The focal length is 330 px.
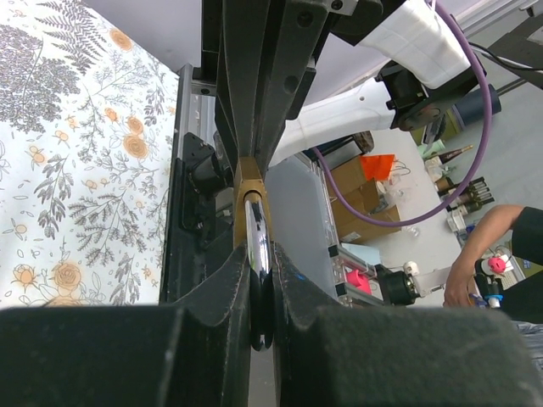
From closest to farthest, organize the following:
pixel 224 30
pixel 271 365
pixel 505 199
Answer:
pixel 224 30, pixel 271 365, pixel 505 199

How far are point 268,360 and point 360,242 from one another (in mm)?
1988

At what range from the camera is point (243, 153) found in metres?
0.19

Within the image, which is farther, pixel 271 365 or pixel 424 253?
pixel 424 253

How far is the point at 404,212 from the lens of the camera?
91.67 inches

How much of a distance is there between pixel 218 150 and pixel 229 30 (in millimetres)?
365

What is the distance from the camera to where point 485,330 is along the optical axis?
0.03 meters

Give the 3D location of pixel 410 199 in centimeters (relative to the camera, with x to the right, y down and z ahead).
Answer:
(102.2, -4.9, 233.1)

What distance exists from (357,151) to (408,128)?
2.18 m

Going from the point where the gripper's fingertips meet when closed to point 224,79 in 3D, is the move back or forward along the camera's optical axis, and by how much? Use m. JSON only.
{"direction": "forward", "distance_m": 0.051}

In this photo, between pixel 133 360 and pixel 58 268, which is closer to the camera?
pixel 133 360

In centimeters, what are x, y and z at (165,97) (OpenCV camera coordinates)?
(-18.0, -19.9, 60.2)

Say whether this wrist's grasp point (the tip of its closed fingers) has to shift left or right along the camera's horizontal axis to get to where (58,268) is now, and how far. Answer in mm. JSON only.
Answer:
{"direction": "left", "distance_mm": 213}

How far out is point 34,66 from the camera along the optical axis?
1.356 ft

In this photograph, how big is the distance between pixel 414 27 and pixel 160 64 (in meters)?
0.47

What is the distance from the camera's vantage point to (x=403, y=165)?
7.941 ft

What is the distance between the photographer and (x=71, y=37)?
0.48 m

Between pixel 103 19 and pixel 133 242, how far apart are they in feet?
1.29

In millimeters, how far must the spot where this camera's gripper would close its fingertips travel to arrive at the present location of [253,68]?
93

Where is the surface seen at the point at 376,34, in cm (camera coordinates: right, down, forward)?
(10.3, -15.9, 30.4)

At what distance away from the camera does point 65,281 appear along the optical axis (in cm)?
34.2

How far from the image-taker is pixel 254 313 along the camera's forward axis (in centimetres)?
11.2

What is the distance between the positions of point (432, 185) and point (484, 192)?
1.121 feet

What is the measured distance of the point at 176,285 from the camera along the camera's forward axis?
45.4cm

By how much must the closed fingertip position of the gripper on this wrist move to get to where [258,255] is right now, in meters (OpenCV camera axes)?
(-0.001, 0.000, -0.030)

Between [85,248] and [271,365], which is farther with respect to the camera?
[271,365]

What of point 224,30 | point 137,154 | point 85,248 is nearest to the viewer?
point 224,30
